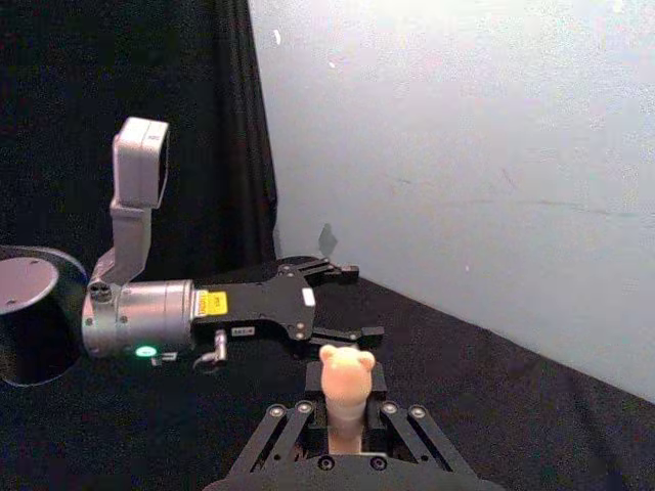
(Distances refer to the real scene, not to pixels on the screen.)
distance from the spot at pixel (127, 21) to the spot at pixel (47, 388) is roughly 66.3 cm
Taking the spot at pixel (305, 345) as the reference, the spot at pixel (47, 388) is farther away by 15.1 cm.
As for the spot at pixel (648, 148) and the spot at pixel (558, 374), the farther away is the spot at pixel (558, 374).
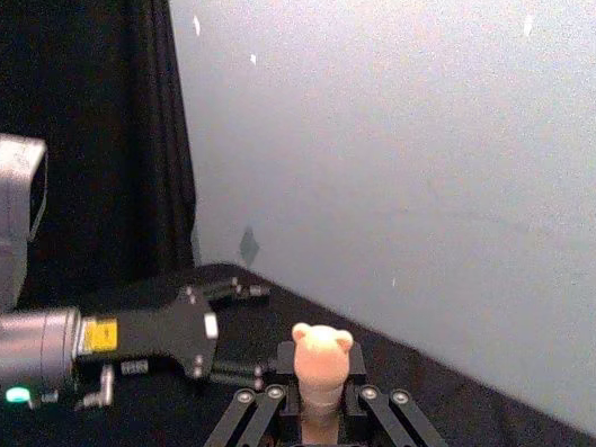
distance from the spot at pixel (486, 319) to the spot at pixel (356, 413) is roughly 38.8 cm
Taking the spot at pixel (445, 10) as the reference, the spot at pixel (361, 222) is farther away by 14.8 cm.
As for the spot at pixel (33, 293) and the spot at pixel (509, 348), the farther away is the spot at pixel (33, 293).
